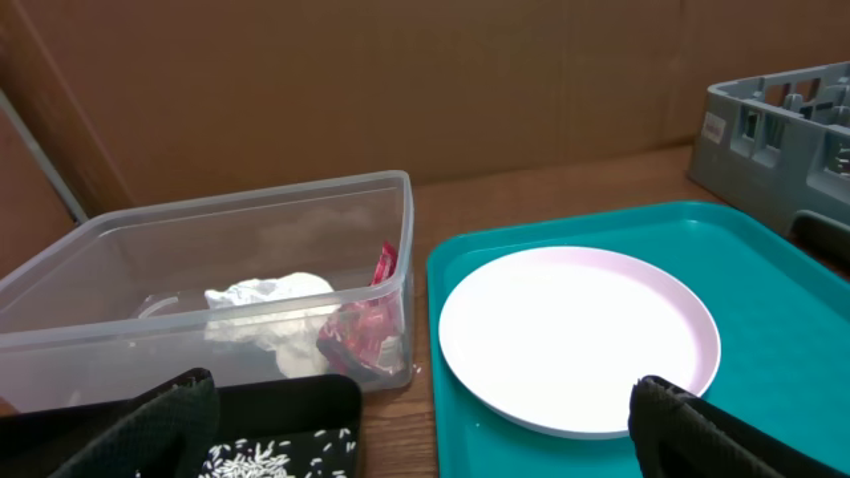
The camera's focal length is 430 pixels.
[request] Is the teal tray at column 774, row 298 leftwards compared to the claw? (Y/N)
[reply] N.
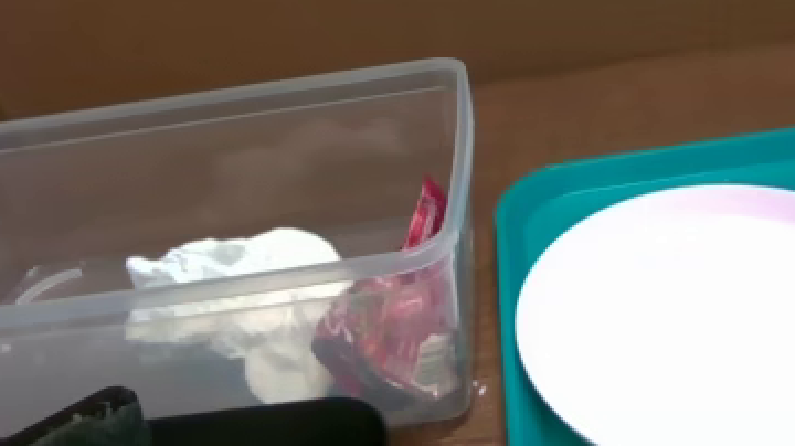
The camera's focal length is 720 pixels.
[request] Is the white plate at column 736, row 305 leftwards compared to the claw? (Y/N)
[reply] N.
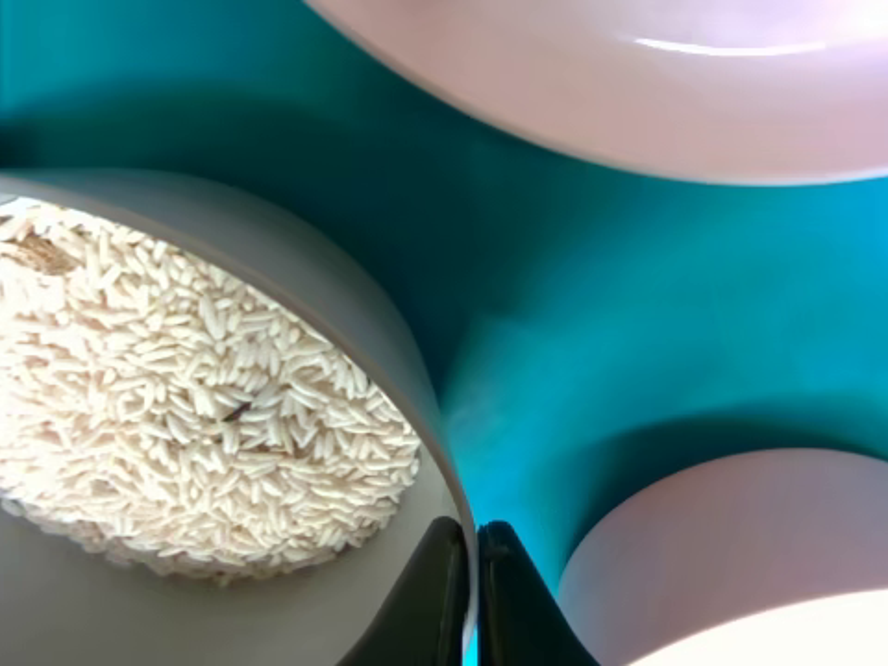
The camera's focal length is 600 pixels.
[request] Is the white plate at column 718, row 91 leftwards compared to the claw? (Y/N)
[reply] N.
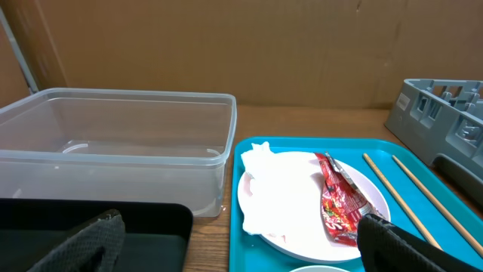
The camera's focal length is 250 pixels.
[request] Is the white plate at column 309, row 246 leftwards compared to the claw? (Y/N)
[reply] N.
